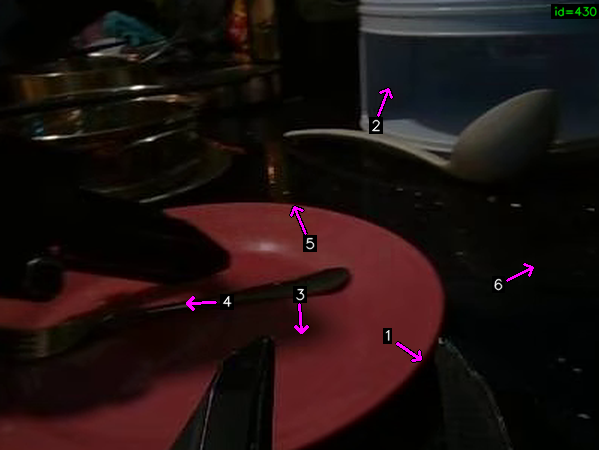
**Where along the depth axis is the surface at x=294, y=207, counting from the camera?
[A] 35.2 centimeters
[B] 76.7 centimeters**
A

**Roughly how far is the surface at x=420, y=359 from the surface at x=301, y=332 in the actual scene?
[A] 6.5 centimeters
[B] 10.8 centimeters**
A

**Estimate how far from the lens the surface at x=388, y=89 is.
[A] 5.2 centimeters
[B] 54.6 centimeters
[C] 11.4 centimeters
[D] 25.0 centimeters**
B

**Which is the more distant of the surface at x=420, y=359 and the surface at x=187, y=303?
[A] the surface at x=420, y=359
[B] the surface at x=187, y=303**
B

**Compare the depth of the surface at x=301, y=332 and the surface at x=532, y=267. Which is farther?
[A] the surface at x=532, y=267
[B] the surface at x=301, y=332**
A

